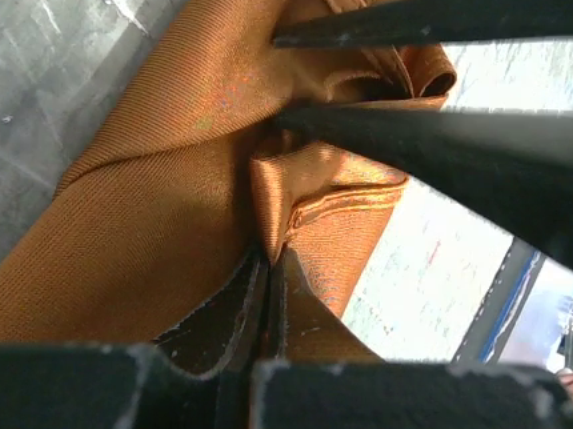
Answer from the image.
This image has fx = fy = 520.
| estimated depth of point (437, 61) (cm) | 15 |
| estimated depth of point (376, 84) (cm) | 16 |
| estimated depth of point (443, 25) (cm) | 9 |
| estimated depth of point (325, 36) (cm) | 11 |
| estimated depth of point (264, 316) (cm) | 10 |
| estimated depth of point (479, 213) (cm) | 9 |
